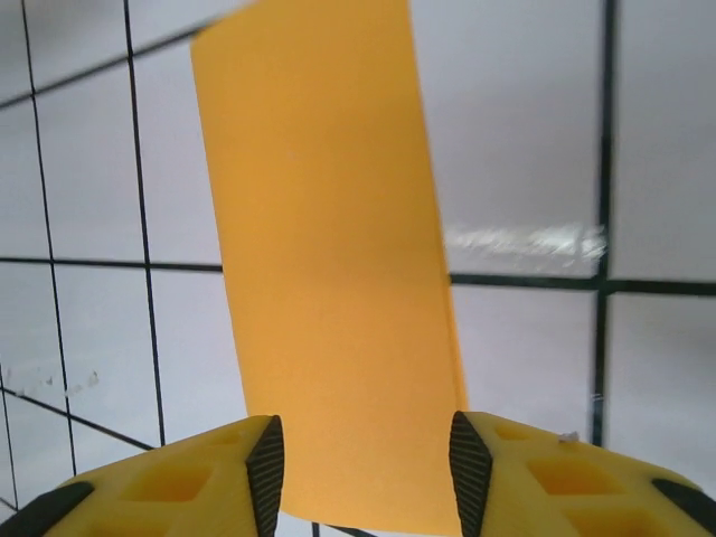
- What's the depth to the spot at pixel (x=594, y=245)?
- Roughly 11.6 cm from the viewpoint.
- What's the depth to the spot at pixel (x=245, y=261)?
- Roughly 18.3 cm from the viewpoint.
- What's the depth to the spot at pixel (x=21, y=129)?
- Roughly 27.3 cm from the viewpoint.
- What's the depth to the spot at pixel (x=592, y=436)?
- Roughly 12.2 cm from the viewpoint.
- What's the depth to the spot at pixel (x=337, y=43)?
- Roughly 14.9 cm from the viewpoint.
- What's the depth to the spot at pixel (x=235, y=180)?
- Roughly 18.1 cm from the viewpoint.
